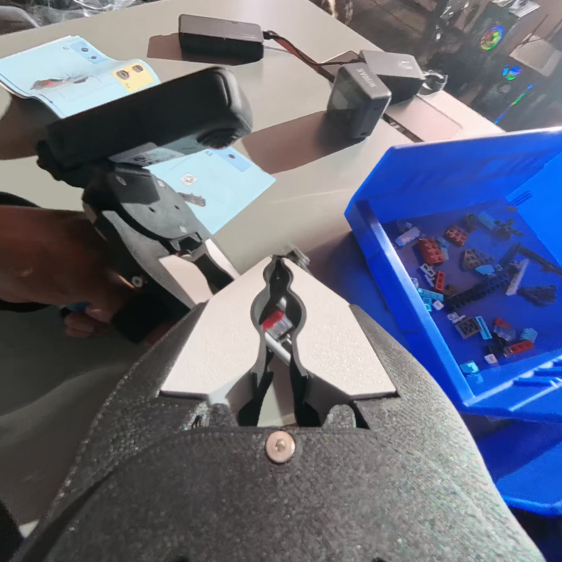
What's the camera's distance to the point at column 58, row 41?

Approximately 337mm.

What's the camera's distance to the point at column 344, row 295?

Approximately 255mm.

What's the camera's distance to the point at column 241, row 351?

Approximately 76mm.

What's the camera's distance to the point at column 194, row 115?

Approximately 122mm.

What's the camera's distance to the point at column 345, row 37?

Approximately 468mm.

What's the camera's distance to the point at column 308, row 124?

Approximately 353mm.

